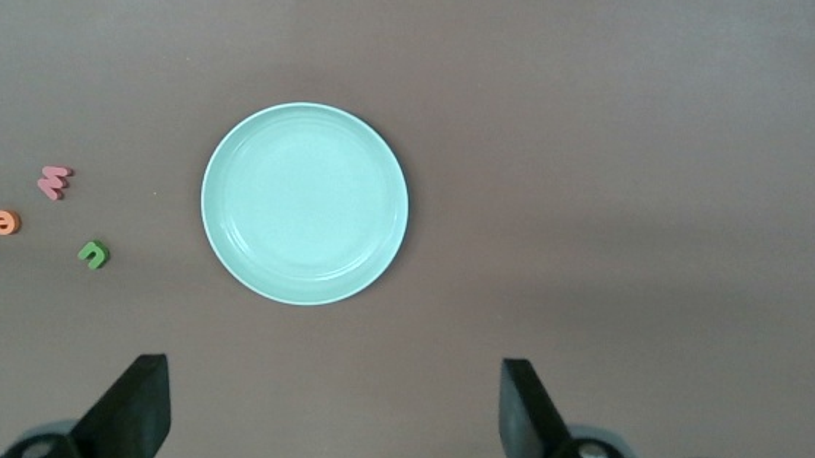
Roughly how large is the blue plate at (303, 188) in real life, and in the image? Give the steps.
Real span ~ 19.8 cm
Edge pixels: (201, 203), (407, 203)
Span in the image = 407 - 201 = 206 px
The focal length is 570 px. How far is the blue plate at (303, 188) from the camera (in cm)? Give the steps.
Distance = focal length * real span / span in the image = 570 * 19.8 / 206 = 54.8 cm
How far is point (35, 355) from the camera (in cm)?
60.3
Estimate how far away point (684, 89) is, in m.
0.53
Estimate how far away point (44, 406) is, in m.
0.61
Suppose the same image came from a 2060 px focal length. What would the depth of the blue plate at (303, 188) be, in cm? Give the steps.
Distance = focal length * real span / span in the image = 2060 * 19.8 / 206 = 198.0 cm
